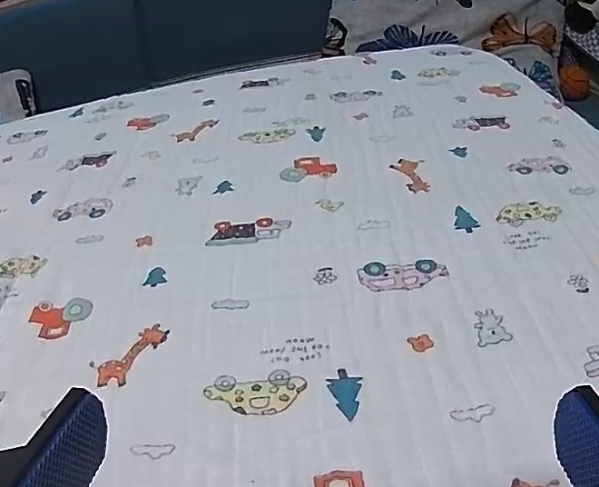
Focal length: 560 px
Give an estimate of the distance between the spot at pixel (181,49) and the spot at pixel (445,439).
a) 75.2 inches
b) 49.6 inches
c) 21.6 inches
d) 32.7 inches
b
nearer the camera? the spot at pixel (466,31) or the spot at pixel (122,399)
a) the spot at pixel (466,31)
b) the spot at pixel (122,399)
b
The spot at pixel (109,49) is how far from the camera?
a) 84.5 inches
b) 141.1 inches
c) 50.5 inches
c
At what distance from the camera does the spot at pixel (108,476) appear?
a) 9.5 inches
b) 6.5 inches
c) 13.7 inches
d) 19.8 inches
a
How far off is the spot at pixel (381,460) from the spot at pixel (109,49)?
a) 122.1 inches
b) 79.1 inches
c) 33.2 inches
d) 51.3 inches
d
